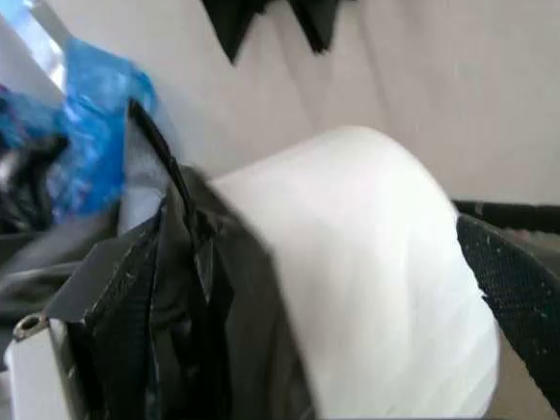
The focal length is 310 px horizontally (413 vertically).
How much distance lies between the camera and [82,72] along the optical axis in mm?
667

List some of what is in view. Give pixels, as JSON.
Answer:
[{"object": "bin", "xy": [380, 267]}]

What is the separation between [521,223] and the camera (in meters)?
0.553

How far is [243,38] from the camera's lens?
1.436ft

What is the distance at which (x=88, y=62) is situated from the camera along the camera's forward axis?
67.0 cm

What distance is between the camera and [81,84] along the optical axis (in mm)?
663
